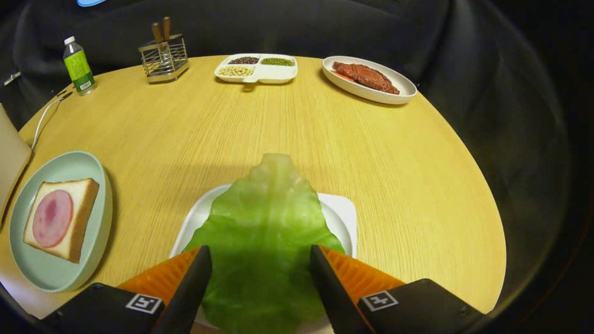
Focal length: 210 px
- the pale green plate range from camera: 15.8 cm
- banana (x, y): not in frame
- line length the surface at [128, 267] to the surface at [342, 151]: 26.3 cm
